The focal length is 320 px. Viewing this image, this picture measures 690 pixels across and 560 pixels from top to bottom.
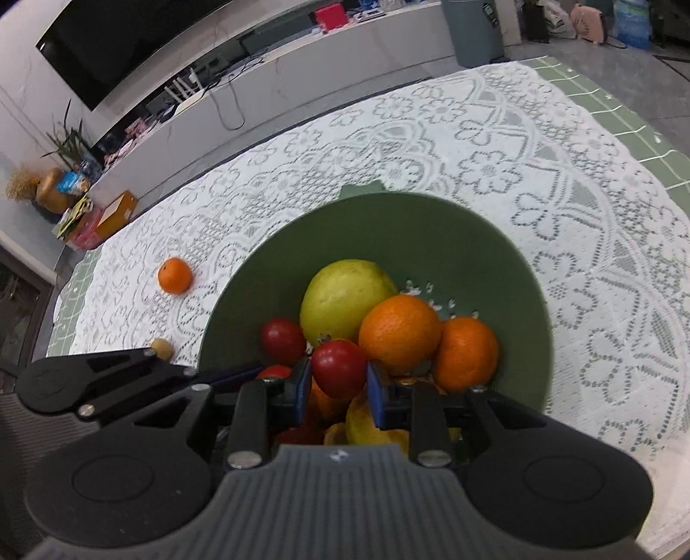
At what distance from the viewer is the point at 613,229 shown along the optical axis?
0.192 metres

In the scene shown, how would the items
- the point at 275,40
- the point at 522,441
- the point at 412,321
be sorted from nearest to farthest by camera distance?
1. the point at 522,441
2. the point at 412,321
3. the point at 275,40

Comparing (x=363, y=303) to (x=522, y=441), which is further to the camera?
(x=363, y=303)

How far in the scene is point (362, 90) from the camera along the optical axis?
1.330m

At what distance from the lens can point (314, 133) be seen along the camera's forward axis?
0.431 meters

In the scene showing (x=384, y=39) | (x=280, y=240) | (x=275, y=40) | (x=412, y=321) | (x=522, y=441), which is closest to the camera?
(x=522, y=441)

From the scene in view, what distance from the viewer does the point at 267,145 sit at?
1.538ft

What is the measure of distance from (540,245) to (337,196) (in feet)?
0.691

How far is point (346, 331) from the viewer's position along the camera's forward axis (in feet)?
0.637

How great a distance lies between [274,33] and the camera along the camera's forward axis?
133.3 cm

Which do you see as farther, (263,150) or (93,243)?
(93,243)

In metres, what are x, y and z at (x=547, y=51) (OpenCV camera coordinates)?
(1.061, -1.221, 1.035)

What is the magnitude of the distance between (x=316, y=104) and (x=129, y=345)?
145.4 centimetres

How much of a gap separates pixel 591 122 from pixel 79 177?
2.584m

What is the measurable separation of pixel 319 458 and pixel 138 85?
216.7 centimetres

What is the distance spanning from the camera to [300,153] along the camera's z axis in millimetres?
414

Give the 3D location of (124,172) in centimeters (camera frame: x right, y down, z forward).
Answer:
(-134.0, -73.1, 158.8)

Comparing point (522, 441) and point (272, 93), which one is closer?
point (522, 441)

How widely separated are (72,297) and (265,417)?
770 millimetres

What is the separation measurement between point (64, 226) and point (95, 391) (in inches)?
92.12

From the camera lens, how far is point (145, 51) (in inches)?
44.91

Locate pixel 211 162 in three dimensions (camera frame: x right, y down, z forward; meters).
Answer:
(-0.681, -0.683, 1.532)

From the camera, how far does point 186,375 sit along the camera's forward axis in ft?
0.497
